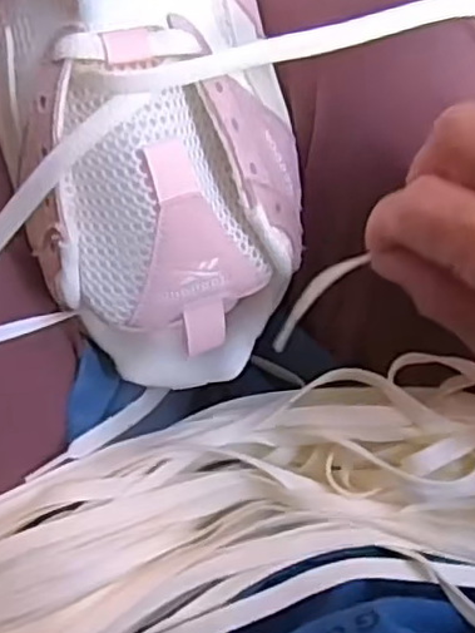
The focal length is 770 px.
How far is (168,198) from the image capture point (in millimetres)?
253

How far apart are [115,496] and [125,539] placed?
0.055ft

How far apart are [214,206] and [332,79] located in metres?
0.064

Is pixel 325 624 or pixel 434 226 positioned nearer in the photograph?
pixel 434 226

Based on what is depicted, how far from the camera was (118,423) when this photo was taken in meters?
0.325

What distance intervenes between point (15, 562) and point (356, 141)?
201 millimetres

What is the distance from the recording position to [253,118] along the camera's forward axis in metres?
0.274

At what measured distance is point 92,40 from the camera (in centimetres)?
24.1

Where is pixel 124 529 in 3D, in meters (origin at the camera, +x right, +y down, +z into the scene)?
(-0.045, 0.083, 0.299)

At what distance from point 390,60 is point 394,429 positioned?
135 mm

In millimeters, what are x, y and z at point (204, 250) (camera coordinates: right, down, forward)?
(-12, -23, 264)

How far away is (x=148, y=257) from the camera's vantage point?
26.1cm

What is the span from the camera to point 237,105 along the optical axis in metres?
0.267

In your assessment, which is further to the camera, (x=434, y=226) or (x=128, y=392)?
(x=128, y=392)

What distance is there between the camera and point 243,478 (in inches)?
12.55

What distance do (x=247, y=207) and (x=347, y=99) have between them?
0.055 meters

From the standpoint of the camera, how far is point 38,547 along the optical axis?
28.7 centimetres

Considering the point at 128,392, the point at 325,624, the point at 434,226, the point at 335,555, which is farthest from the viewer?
the point at 128,392

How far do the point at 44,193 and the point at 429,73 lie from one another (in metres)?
0.140

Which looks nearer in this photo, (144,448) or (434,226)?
(434,226)

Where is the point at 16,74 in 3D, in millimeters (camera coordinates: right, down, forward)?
(-76, -83, 260)

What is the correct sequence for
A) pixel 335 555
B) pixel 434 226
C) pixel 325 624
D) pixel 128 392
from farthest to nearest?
pixel 128 392 > pixel 335 555 > pixel 325 624 > pixel 434 226

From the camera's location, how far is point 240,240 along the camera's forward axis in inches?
10.83
